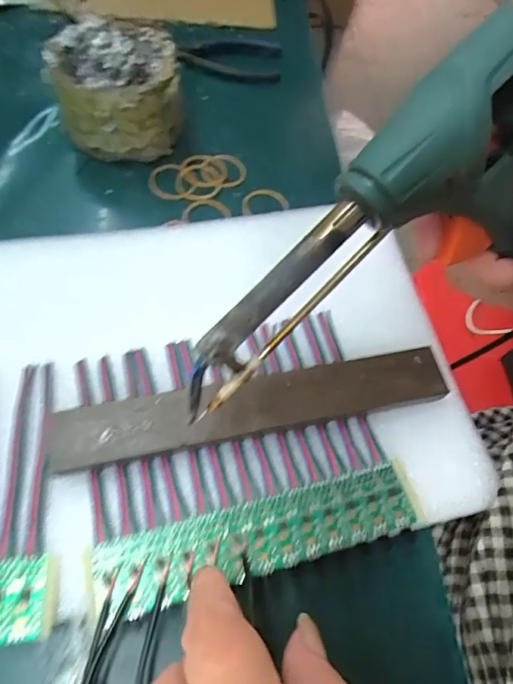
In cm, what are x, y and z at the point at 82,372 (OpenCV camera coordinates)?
(-9.5, 1.7, 25.0)

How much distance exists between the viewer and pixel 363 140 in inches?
26.13

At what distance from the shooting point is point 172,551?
215 millimetres

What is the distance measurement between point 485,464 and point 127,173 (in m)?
0.305

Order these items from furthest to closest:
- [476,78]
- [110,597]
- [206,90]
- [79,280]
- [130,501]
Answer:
[206,90] > [79,280] > [130,501] > [110,597] > [476,78]

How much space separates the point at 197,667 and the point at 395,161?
6.67 inches

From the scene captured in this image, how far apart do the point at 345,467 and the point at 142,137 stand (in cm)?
26.0

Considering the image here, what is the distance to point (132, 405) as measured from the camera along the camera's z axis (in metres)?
0.228

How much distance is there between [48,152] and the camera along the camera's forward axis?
1.136ft

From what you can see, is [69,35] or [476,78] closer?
[476,78]

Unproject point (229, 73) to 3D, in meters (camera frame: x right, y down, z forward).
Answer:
(-0.023, -0.230, 0.391)

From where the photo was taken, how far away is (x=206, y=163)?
0.343 meters

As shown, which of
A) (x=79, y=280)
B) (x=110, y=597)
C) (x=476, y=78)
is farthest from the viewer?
(x=79, y=280)

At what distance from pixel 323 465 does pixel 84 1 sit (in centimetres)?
46.1

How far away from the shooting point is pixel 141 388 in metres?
0.255

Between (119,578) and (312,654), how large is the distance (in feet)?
0.311

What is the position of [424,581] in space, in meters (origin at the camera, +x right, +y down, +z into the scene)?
(0.086, 0.122, 0.233)

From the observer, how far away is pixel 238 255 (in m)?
0.308

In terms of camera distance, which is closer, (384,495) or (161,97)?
(384,495)

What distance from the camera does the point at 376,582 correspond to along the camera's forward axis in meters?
0.230

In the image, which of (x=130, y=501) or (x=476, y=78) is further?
(x=130, y=501)

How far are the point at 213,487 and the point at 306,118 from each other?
0.335 meters

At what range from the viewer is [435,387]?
0.832 ft
